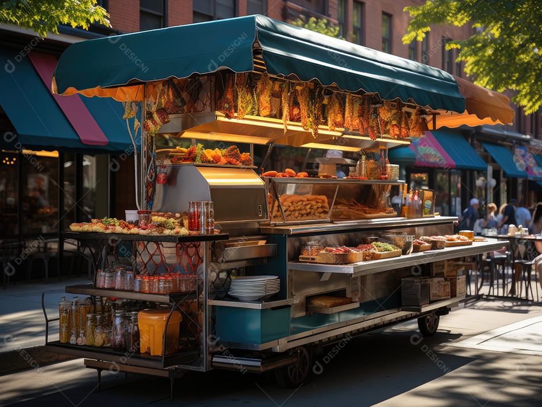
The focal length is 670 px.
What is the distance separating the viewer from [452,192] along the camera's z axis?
93.2 feet

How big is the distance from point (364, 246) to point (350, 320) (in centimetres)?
90

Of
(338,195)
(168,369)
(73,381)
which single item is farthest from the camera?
(338,195)

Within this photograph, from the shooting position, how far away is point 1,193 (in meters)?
13.8

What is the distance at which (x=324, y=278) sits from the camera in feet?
24.6

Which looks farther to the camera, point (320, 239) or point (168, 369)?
point (320, 239)

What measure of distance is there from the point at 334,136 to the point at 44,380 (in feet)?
17.1

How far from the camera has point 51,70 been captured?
46.4ft

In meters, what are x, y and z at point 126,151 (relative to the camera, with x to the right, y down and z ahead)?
(-3.01, -1.08, 14.05)

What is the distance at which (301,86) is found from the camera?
848 centimetres

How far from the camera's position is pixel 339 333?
24.7 ft

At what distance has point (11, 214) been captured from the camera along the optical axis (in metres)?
14.0

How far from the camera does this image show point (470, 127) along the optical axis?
2783cm

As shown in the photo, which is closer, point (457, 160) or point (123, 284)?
point (123, 284)

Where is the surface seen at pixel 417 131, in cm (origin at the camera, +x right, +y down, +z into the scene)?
(249, -121, 1136)

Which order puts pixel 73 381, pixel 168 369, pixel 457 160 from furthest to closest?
pixel 457 160 > pixel 73 381 > pixel 168 369

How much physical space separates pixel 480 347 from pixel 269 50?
16.8ft

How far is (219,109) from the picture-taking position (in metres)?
7.54

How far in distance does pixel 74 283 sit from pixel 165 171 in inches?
295

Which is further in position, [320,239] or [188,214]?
[320,239]

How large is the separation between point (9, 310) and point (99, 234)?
4.85 meters

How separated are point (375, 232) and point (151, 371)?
378 cm

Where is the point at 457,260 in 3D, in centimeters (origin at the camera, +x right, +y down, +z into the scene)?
(292, 90, 1047)
